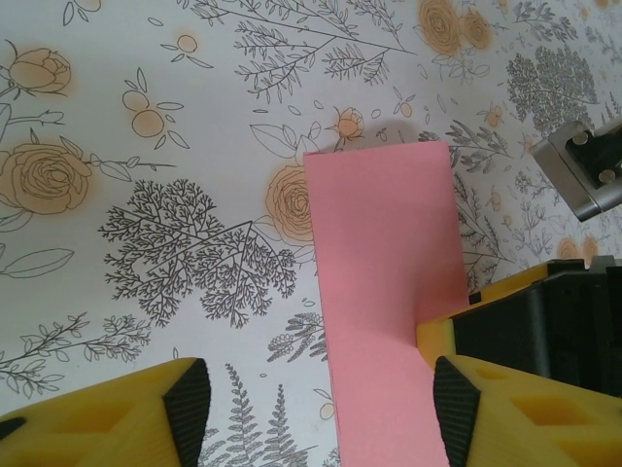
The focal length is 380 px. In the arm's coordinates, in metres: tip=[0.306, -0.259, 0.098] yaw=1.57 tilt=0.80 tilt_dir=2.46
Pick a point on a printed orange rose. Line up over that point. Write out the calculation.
Printed orange rose: pixel (44, 179)
Where the gripper would land: (218, 337)
Error right in the image ~ -0.066 m
Error up in the image ~ 0.061 m
Image right, in the arm's axes = (cos(yaw), sin(yaw)) = (cos(1.57), sin(1.57)) = (0.001, 1.000)
Image up, in the arm's axes = (-sin(yaw), cos(yaw)) = (-1.000, 0.001)
Move = error right * image right + error up * image up = -0.066 * (0.001, 1.000) + 0.061 * (-1.000, 0.001) = (-0.061, -0.066) m
Target = tip + move = (0.306, -0.259) + (-0.061, -0.066) = (0.245, -0.325) m
Distance to move = sqrt((-0.061)**2 + (-0.066)**2) = 0.090 m
Lined up before the move (within 0.02 m)? 0.090 >= 0.02, so no
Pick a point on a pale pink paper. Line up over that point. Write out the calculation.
Pale pink paper: pixel (383, 201)
Where the gripper would land: (218, 337)
Error right in the image ~ 0.087 m
Error up in the image ~ 0.066 m
Image right, in the arm's axes = (cos(yaw), sin(yaw)) = (cos(1.57), sin(1.57)) = (0.001, 1.000)
Image up, in the arm's axes = (-sin(yaw), cos(yaw)) = (-1.000, 0.001)
Move = error right * image right + error up * image up = 0.087 * (0.001, 1.000) + 0.066 * (-1.000, 0.001) = (-0.066, 0.087) m
Target = tip + move = (0.306, -0.259) + (-0.066, 0.087) = (0.240, -0.172) m
Distance to move = sqrt((-0.066)**2 + 0.087**2) = 0.109 m
Lined up before the move (within 0.02 m)? 0.109 >= 0.02, so no
